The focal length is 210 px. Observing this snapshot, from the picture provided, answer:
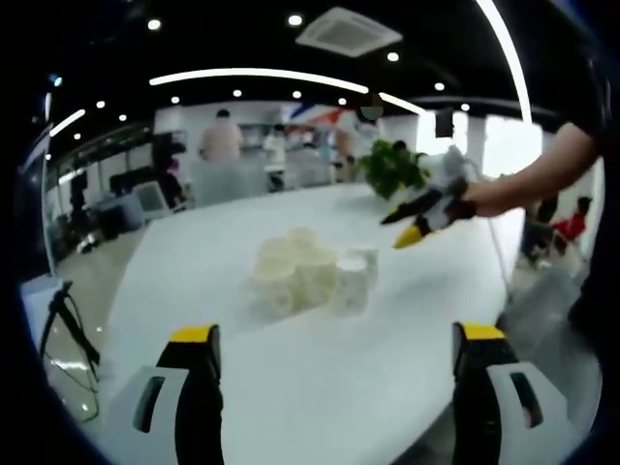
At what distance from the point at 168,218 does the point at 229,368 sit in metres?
0.958

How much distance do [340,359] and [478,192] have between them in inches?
13.27

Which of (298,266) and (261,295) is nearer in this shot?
(298,266)

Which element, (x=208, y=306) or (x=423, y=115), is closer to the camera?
(x=208, y=306)

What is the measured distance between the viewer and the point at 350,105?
5.518 m

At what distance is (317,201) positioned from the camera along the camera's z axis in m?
1.001

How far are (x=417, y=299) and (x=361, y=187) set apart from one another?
114.9 cm

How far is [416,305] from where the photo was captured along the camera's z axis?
341mm

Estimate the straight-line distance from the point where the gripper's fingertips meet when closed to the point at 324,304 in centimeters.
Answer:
23.4

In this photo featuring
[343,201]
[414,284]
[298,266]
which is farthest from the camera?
[343,201]

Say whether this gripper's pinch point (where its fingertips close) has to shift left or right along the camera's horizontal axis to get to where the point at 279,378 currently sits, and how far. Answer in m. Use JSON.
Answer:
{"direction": "left", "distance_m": 0.063}

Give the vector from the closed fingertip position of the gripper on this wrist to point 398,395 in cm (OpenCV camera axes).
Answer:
(8.5, 14.1, 6.3)

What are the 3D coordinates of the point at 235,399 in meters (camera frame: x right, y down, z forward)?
(-0.115, 0.196, 0.174)

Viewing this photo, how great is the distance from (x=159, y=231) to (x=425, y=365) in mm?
992

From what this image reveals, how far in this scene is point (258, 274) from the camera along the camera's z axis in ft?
0.961

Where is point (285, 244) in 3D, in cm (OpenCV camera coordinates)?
(-8.6, 1.2, 38.4)

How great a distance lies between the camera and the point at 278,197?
3.648 feet

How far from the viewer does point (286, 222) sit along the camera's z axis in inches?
28.82

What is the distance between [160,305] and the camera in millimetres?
297

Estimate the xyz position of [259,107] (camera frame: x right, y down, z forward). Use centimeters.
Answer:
(-183.8, -337.2, 429.2)

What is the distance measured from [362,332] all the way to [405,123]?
6.585 meters

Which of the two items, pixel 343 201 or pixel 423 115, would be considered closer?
pixel 343 201

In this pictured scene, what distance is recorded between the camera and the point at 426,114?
183.85 inches

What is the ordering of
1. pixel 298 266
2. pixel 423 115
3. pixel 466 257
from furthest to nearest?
pixel 423 115
pixel 466 257
pixel 298 266

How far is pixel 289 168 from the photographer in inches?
106.12

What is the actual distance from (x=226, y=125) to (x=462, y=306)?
2623 millimetres

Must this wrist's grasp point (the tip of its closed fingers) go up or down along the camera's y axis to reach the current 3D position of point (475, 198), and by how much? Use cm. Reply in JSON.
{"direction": "up", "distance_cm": 11.6}
